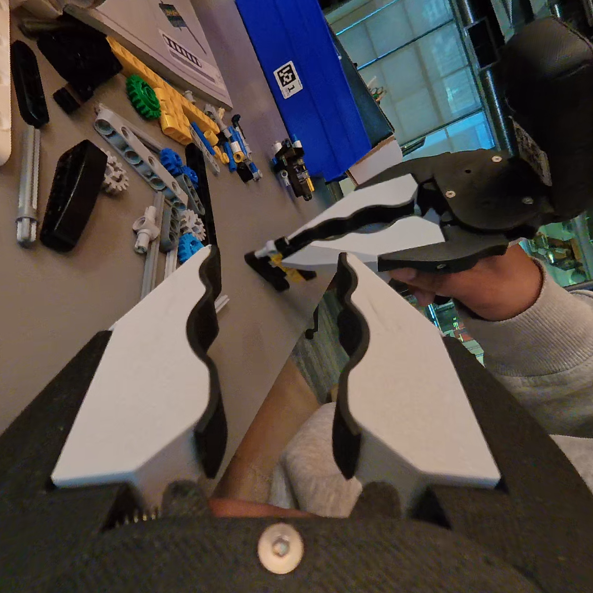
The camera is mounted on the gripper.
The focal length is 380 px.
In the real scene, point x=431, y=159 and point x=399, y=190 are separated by 35 mm, point to point.
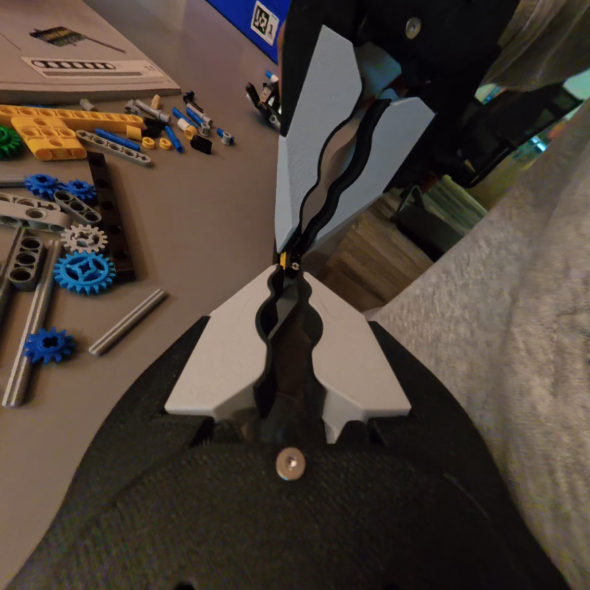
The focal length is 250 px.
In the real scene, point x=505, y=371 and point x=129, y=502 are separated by 127 mm, point to point.
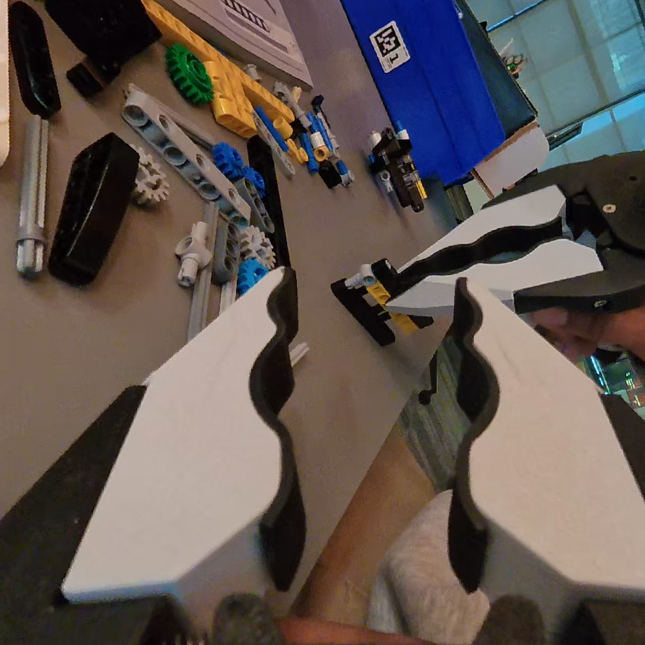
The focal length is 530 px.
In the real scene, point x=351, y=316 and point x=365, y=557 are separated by 116 mm, point to point.
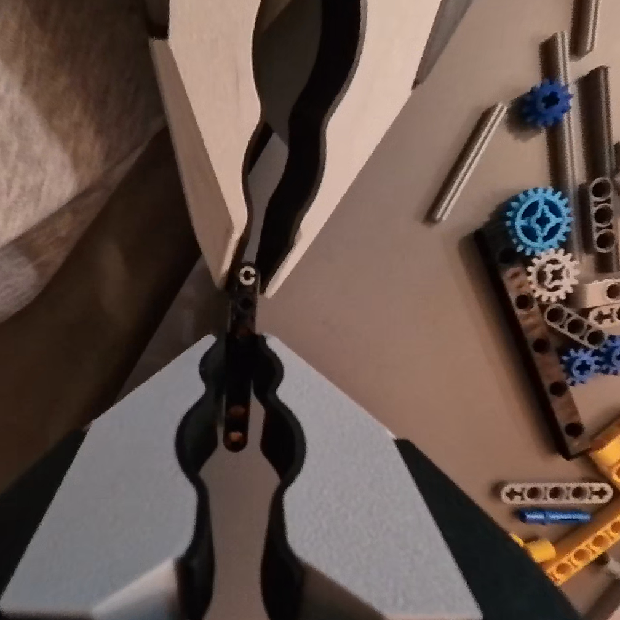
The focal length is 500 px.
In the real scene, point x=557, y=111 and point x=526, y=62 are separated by 20 mm, point to point.
